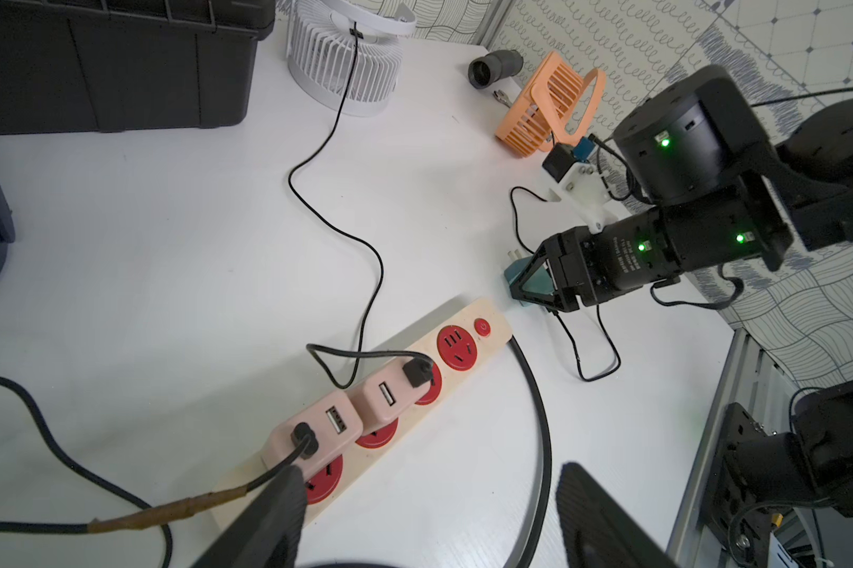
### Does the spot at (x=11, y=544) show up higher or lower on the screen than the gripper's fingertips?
The spot at (x=11, y=544) is lower in the shot.

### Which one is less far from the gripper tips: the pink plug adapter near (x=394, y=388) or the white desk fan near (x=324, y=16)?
Closer one's the pink plug adapter.

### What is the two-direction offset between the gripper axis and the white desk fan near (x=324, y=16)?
Shift 4.4 inches to the left and 6.0 inches up.

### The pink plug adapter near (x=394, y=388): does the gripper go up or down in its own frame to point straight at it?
Move down.

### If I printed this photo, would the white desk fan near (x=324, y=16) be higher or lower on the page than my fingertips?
The white desk fan near (x=324, y=16) is higher in the photo.

